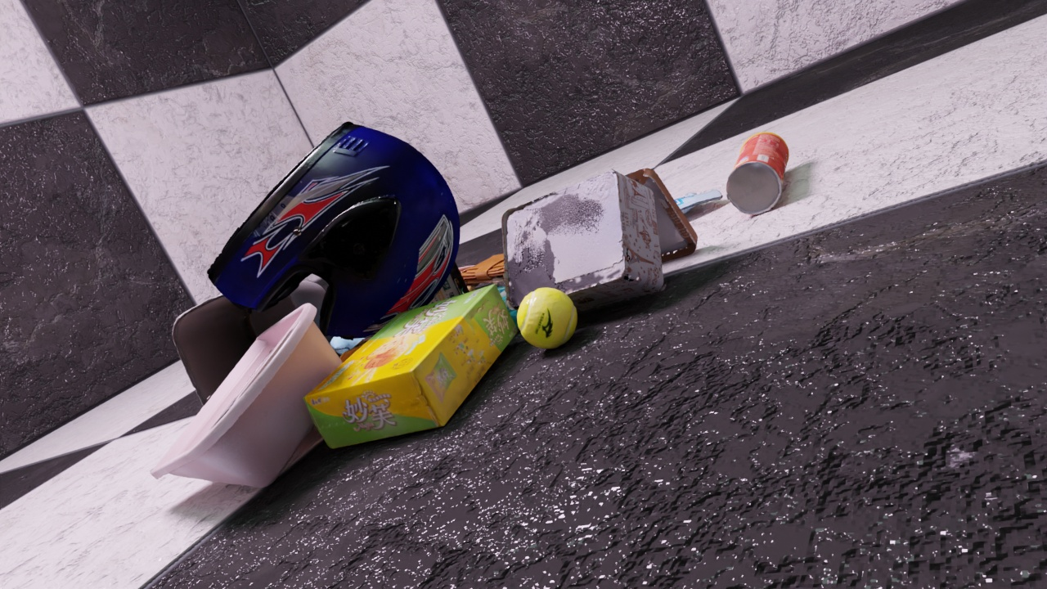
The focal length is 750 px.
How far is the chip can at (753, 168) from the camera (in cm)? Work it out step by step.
Edges: (768, 132), (747, 214)
True size across the view ≈ 11.8 cm
Size in pixels = √((768 - 747)² + (214 - 132)²) = 85 px
Distance = focal length × true size / size in pixels = 750 × 11.8 / 85 = 104.1 cm
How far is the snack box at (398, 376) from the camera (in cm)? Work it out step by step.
Edges: (326, 445), (505, 300)
True size across the view ≈ 25.7 cm
Size in pixels = √((505 - 326)² + (445 - 300)²) = 230 px
Distance = focal length × true size / size in pixels = 750 × 25.7 / 230 = 83.8 cm
